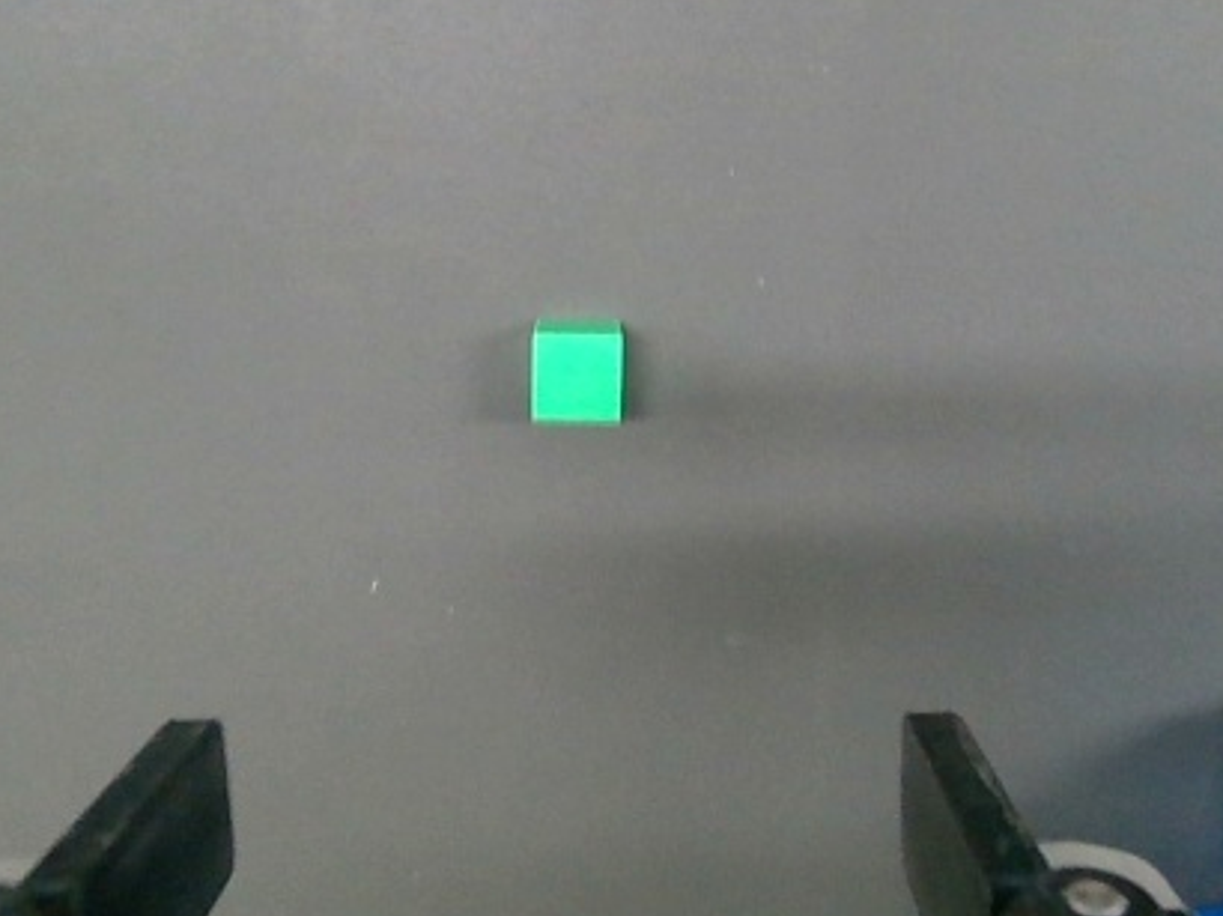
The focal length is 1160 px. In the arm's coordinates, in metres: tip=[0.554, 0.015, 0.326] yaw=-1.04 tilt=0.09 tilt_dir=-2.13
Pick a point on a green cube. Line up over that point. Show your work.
Green cube: pixel (577, 350)
Going straight down, the gripper lands at: (583, 386)
Offset right in the image ≈ -0.003 m
Offset up in the image ≈ 0.015 m
Image right, in the arm's axes = (cos(yaw), sin(yaw)) = (cos(-1.04), sin(-1.04)) = (0.506, -0.862)
Image up, in the arm's axes = (-sin(yaw), cos(yaw)) = (0.862, 0.506)
Move = offset right * image right + offset up * image up = -0.003 * (0.506, -0.862) + 0.015 * (0.862, 0.506) = (0.011, 0.010) m
Goal = tip + move = (0.554, 0.015) + (0.011, 0.010) = (0.565, 0.025) m
Distance to move = sqrt(0.011^2 + 0.010^2) = 0.015 m
Lined up already (within 0.02 m)? 0.015 < 0.02, so yes
